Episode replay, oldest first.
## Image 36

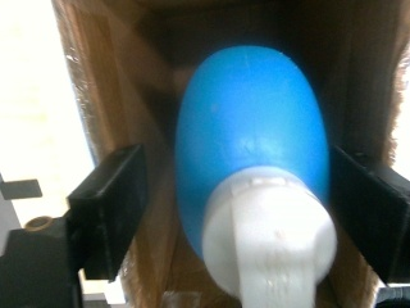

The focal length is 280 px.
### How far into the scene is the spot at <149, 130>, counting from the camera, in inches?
Roughly 5.7 inches

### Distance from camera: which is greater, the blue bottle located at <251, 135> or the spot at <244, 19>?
The spot at <244, 19>

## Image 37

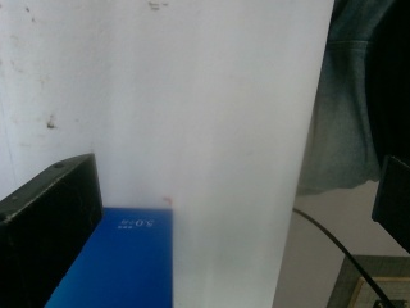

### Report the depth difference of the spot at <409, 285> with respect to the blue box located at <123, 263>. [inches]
Roughly 42.4 inches

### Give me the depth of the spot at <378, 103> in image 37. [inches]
Roughly 14.6 inches

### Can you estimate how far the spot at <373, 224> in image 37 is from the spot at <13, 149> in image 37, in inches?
Roughly 52.6 inches

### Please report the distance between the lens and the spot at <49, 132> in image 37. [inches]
Roughly 10.5 inches

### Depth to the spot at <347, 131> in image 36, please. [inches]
Roughly 4.2 inches

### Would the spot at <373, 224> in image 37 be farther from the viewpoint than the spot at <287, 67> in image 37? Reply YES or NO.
YES

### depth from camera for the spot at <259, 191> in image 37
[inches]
Roughly 12.4 inches

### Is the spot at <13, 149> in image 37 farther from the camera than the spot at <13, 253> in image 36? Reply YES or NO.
YES

